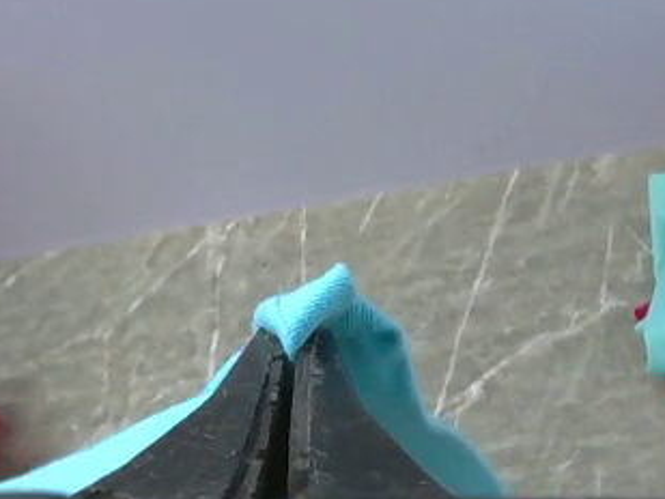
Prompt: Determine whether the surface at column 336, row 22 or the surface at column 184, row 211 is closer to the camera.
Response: surface at column 336, row 22

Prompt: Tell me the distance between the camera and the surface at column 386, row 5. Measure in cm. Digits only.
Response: 77.4

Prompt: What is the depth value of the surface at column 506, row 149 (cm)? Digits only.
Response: 87.5

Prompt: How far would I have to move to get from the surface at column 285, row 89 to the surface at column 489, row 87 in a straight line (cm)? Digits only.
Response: 20.4

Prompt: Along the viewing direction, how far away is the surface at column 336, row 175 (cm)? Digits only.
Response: 93.3

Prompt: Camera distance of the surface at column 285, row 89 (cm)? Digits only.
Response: 85.9

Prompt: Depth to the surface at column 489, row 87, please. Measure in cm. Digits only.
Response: 82.4

